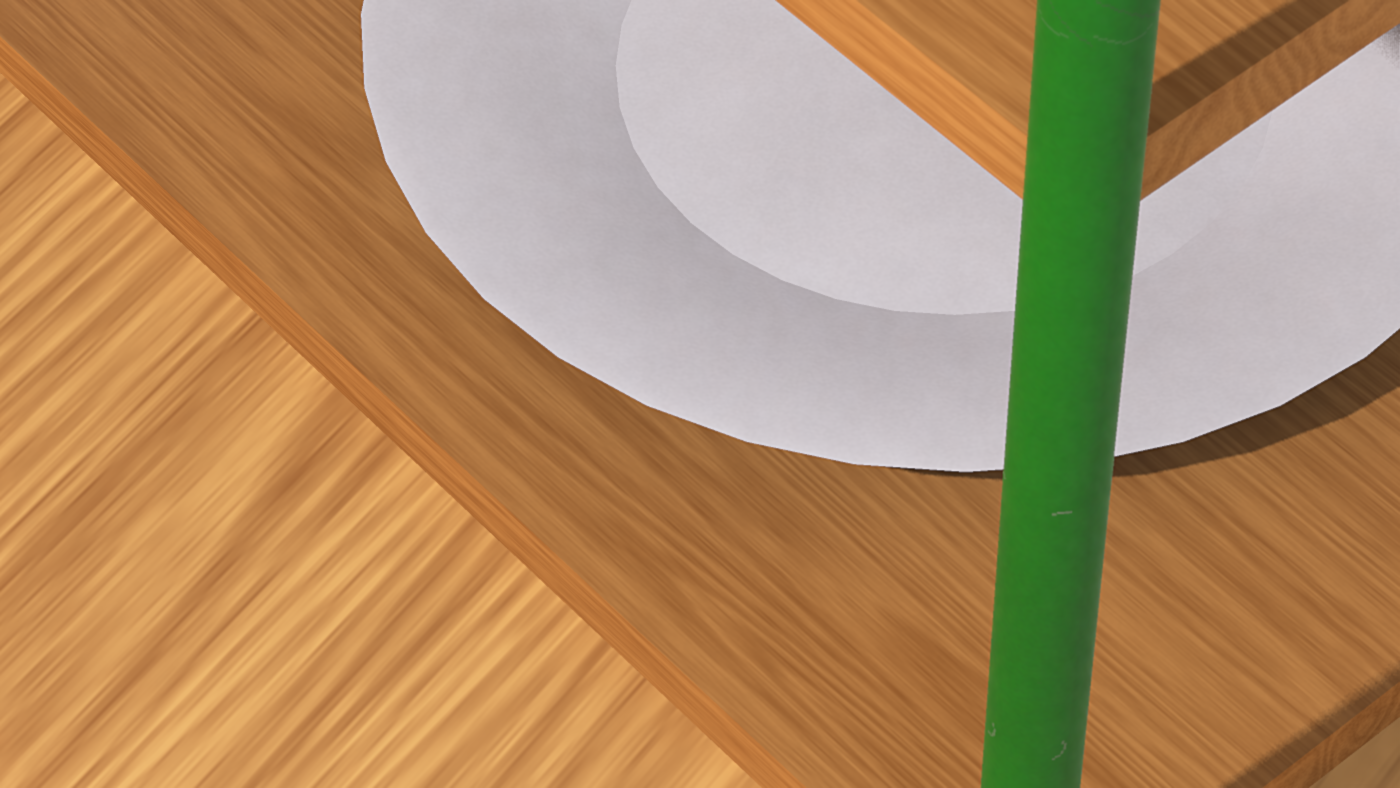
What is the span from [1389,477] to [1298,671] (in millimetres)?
40

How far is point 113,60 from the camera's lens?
730mm

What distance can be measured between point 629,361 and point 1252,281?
0.322 feet

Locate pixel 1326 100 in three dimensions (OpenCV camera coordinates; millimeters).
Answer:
(101, -47, 712)

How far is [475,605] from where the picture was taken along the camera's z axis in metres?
0.671

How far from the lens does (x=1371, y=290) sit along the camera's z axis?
26.65 inches

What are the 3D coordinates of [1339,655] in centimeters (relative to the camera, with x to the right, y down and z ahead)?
(9.4, 3.8, 65.1)

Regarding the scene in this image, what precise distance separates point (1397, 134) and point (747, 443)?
0.383 ft

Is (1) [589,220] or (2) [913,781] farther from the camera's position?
(1) [589,220]

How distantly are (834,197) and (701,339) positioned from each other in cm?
4.3

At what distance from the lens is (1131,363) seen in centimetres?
67.2

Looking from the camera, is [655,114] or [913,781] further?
[655,114]

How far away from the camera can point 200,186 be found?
712 mm

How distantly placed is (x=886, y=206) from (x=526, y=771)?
0.114 m

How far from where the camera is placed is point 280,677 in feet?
2.174

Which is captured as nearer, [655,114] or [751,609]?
[751,609]

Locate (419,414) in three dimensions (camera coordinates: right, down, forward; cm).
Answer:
(-4.3, 0.3, 68.2)

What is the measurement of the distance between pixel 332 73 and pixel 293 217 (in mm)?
32

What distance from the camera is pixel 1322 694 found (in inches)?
25.45

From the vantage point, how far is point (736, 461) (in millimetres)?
675

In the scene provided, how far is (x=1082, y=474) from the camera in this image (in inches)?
20.44
